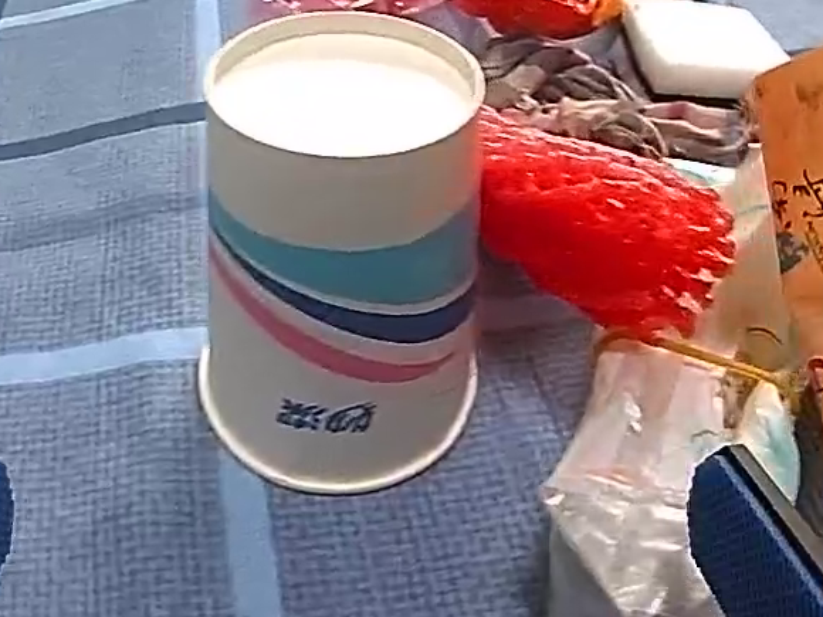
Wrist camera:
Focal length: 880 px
how big is the cup located at [341, 248] lengthwise
[centimetres]
10.4 cm
What's the depth to the cup located at [341, 248], in centimetres?
15.5 cm
is the cup located at [341, 248] thinner than 7 cm across
Yes
